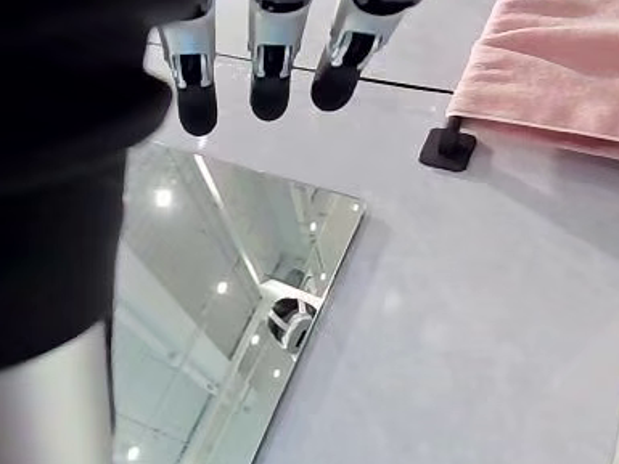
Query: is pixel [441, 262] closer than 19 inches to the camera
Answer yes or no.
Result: No.
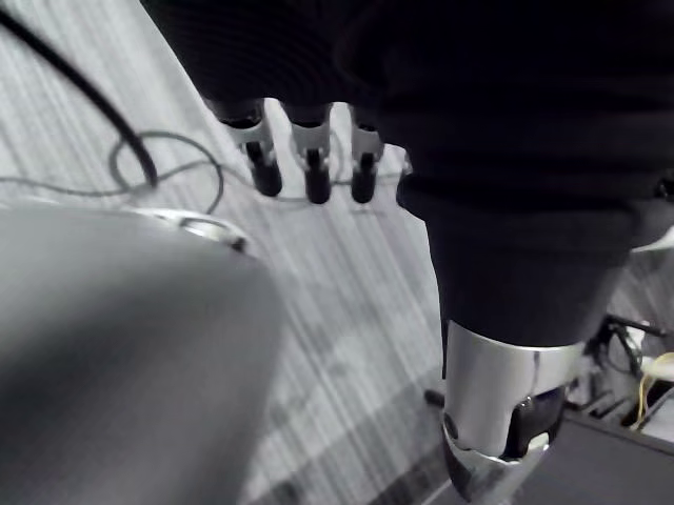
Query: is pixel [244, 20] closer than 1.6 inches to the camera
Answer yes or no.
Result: No.
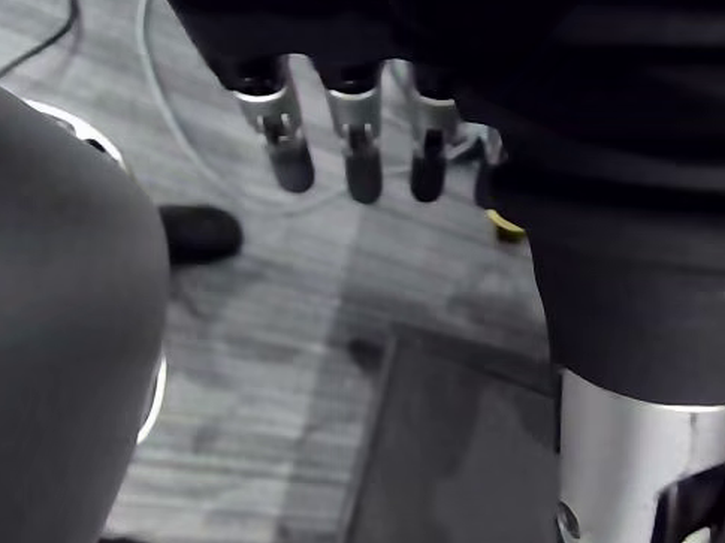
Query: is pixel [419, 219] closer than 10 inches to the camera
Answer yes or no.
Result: No.
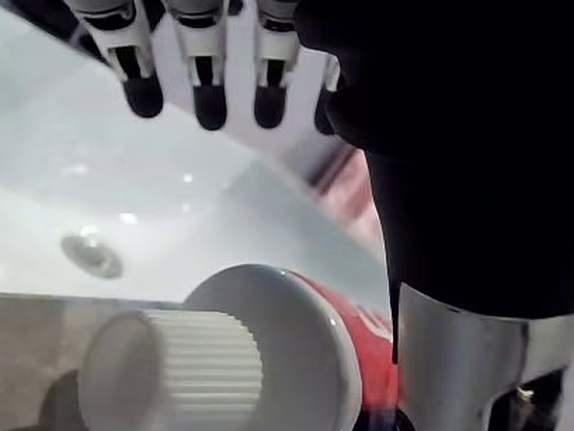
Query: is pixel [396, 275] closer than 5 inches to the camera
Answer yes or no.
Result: Yes.
